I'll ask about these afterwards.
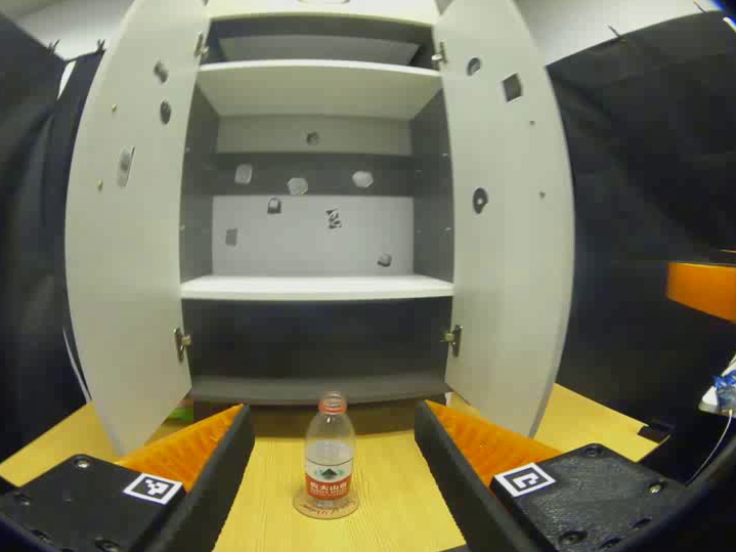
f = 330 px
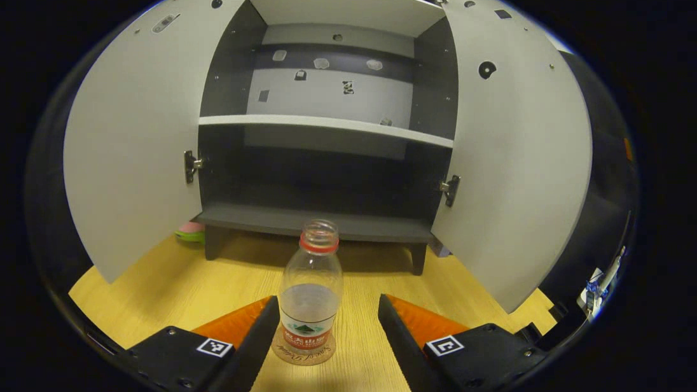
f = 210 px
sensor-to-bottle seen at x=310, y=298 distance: 13 cm.
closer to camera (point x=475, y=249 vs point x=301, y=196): Point x=475, y=249.
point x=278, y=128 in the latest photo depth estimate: 48 cm.
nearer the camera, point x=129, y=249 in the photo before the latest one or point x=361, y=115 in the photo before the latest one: Point x=129, y=249 in the photo before the latest one.
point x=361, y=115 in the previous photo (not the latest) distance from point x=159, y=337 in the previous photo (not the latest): 71 cm.
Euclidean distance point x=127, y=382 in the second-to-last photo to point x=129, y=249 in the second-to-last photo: 17 cm.
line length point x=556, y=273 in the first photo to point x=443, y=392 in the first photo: 33 cm.
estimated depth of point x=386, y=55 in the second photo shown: 49 cm.
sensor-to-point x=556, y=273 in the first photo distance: 30 cm.
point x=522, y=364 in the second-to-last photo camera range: 35 cm.
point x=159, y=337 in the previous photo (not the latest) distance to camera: 37 cm.
